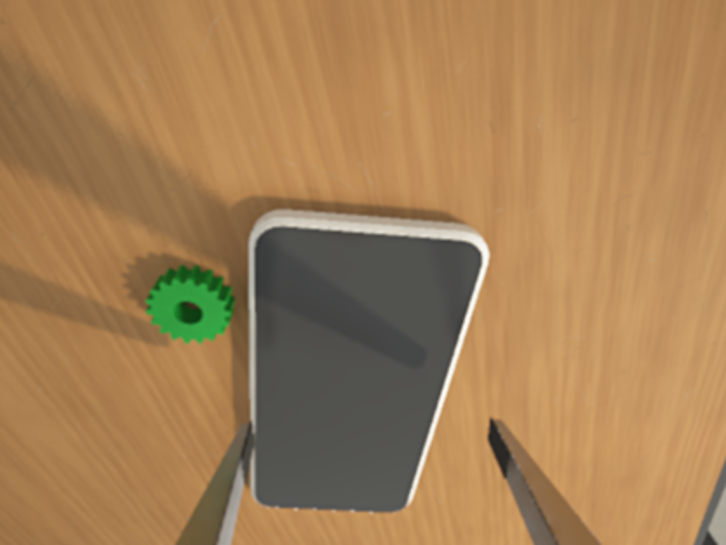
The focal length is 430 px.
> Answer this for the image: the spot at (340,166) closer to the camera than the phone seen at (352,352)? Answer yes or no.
Yes
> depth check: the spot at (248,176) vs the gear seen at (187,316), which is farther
gear seen at (187,316)
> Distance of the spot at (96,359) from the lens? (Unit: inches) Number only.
6.3
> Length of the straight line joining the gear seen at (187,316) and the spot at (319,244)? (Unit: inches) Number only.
2.2
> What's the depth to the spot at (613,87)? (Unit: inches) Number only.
4.6
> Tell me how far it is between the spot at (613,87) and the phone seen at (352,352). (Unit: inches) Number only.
4.4
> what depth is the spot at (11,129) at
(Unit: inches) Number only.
4.3
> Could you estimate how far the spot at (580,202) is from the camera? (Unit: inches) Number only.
5.3
